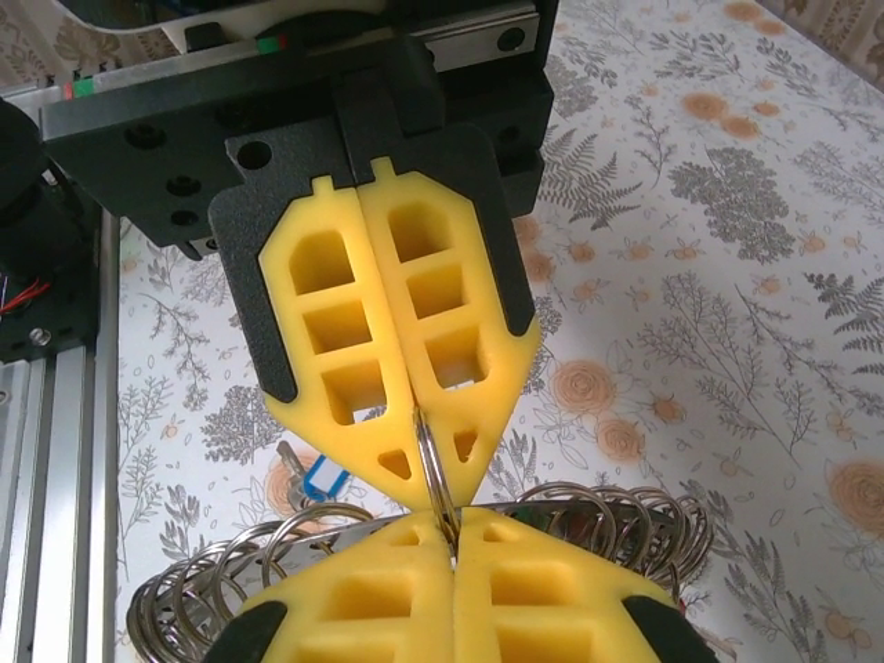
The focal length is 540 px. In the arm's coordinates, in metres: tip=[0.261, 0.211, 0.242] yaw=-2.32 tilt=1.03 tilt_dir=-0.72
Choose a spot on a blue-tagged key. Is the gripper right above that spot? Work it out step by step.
Blue-tagged key: pixel (323, 482)
Spot straight below the gripper: (473, 639)
Gap right in the image ~ -0.089 m
Gap up in the image ~ 0.087 m
Image right, in the arm's axes = (cos(yaw), sin(yaw)) = (cos(-2.32), sin(-2.32)) = (-0.681, -0.732)
Image up, in the arm's axes = (-sin(yaw), cos(yaw)) = (0.732, -0.681)
Move = gap right * image right + gap up * image up = -0.089 * (-0.681, -0.732) + 0.087 * (0.732, -0.681) = (0.124, 0.006) m
Target = tip + move = (0.261, 0.211) + (0.124, 0.006) = (0.385, 0.217) m
Length of the move = sqrt(0.124**2 + 0.006**2) = 0.124 m
Lined up (within 0.02 m)? 0.124 >= 0.02, so no
